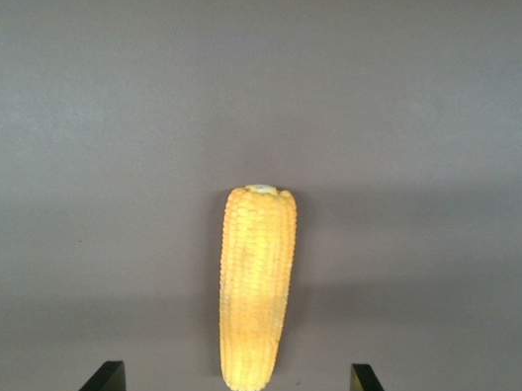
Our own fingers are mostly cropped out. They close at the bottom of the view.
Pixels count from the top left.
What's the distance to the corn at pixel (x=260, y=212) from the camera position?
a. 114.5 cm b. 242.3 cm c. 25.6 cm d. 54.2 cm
c
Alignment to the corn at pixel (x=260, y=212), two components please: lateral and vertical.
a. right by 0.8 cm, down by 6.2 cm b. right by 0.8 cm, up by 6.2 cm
b
